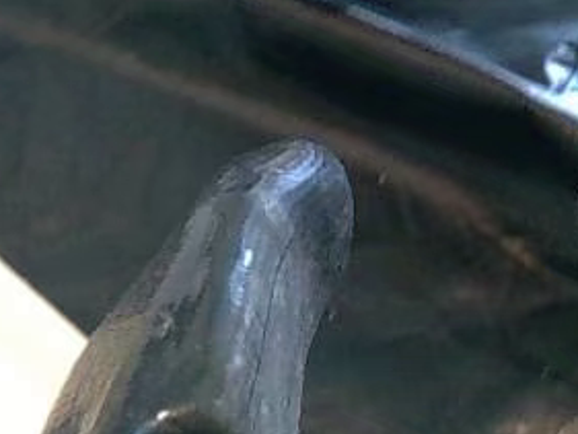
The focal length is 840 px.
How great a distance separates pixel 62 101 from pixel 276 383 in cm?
18.0

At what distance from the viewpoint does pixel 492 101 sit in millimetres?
212

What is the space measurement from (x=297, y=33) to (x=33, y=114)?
0.074 m

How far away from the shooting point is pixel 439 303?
190mm

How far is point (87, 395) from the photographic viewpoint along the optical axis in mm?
66

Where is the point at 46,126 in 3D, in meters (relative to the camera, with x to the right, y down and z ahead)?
(-0.063, -0.024, 0.232)

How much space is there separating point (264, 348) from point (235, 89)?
16.9 cm

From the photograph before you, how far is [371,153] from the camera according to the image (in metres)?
0.215

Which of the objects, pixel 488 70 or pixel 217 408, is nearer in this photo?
pixel 217 408

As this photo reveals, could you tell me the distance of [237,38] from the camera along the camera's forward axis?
242 mm

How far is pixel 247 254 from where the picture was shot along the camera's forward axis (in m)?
0.074

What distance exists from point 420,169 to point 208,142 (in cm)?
5.5

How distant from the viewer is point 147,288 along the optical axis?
0.240 ft

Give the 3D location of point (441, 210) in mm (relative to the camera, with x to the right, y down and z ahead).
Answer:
(37, -1, 203)

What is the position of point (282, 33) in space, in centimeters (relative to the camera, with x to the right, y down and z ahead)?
(-0.2, -5.2, 23.9)

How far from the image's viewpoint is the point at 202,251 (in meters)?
0.075

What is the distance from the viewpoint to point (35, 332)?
16.8cm

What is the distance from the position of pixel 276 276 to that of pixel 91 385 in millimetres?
18

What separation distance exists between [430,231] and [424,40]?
57 mm

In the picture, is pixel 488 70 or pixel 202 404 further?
pixel 488 70
